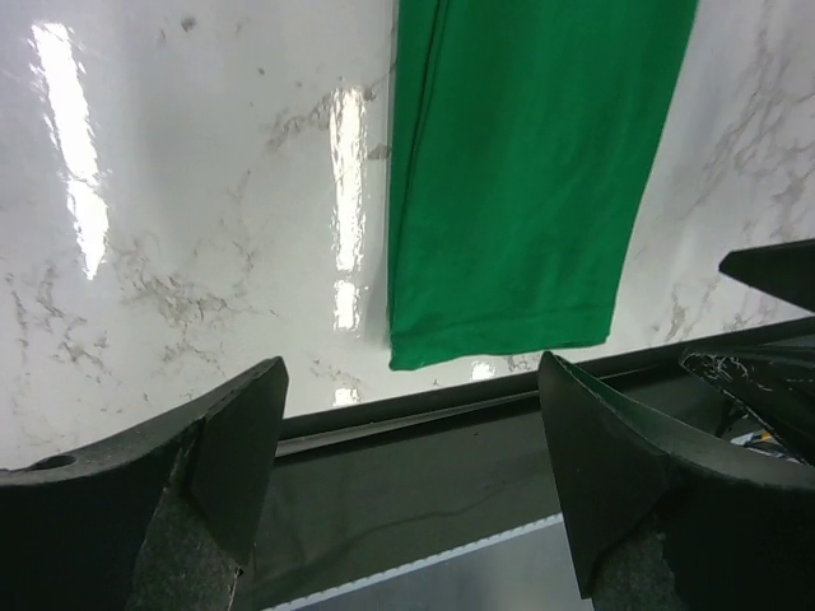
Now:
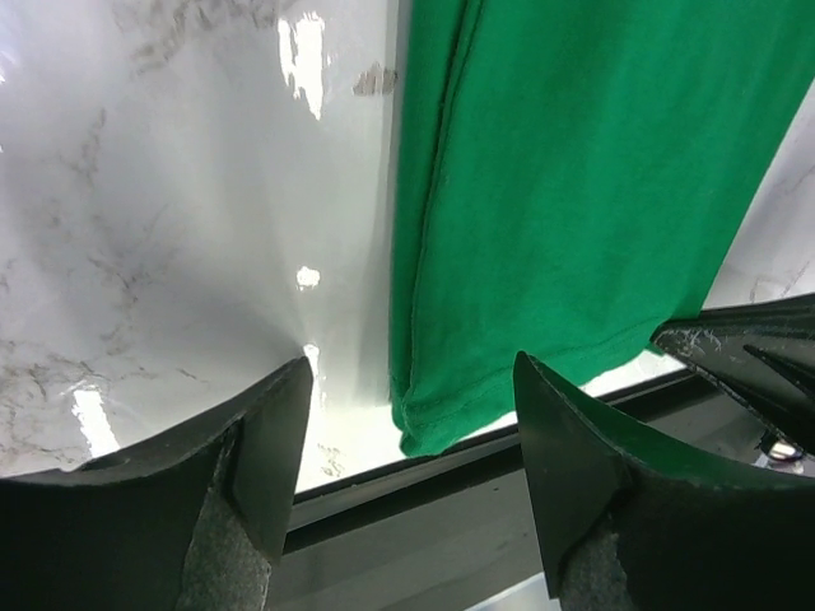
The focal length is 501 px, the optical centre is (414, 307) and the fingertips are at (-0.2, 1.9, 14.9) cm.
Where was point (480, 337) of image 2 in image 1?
[441, 299]
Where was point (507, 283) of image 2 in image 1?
[458, 266]
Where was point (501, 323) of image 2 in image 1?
[455, 292]
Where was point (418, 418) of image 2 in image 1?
[397, 342]
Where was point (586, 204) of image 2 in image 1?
[508, 218]
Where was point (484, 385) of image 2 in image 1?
[444, 331]
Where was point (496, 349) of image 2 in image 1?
[452, 309]
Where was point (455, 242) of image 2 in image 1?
[421, 238]
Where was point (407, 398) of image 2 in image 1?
[392, 331]
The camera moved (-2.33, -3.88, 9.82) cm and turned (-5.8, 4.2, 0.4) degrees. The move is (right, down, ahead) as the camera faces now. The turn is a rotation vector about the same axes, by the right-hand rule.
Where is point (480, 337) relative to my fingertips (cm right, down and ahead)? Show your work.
Match in image 1: (441, 299)
Lens distortion: small
Corrected for the turn = (441, 299) rotated by (5.8, -4.2, -0.4) degrees = (404, 248)
Disparity in y = 248 - 337 = -89 px
Pixels from centre = 248 - 307 = -59 px
Depth = (focal length * move down - pixels from centre * move ahead) / disparity = (501 * (-3.88) - (-59) * 9.82) / (-89) = (-1943.88 - (-579.38)) / (-89) = -1364.5 / (-89) = 15.3 cm
Right of the camera = (x - centre x) * depth / focal length = (480 - 414) * 15.3 / 501 = 2.0 cm
Down from the camera = (y - centre y) * depth / focal length = (337 - 307) * 15.3 / 501 = 0.9 cm
Offset = (right, down, depth) - fingertips = (2.0, 0.9, 15.3) - (-0.2, 1.9, 14.9) = (2.2, -1.0, 0.4) cm
Between the fingers? maybe
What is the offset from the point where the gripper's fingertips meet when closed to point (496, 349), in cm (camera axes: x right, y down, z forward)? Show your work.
Match in image 1: (452, 309)
Lens distortion: small
Corrected for the turn = (452, 309) rotated by (5.8, -4.2, -0.4) degrees = (415, 258)
Disparity in y = 258 - 349 = -91 px
Pixels from centre = 258 - 307 = -49 px
Depth = (focal length * move down - pixels from centre * move ahead) / disparity = (501 * (-3.88) - (-49) * 9.82) / (-91) = (-1943.88 - (-481.18)) / (-91) = -1462.7 / (-91) = 16.1 cm
Right of the camera = (x - centre x) * depth / focal length = (496 - 414) * 16.1 / 501 = 2.6 cm
Down from the camera = (y - centre y) * depth / focal length = (349 - 307) * 16.1 / 501 = 1.3 cm
Offset = (right, down, depth) - fingertips = (2.6, 1.3, 16.1) - (-0.2, 1.9, 14.9) = (2.8, -0.6, 1.2) cm
Between the fingers? maybe
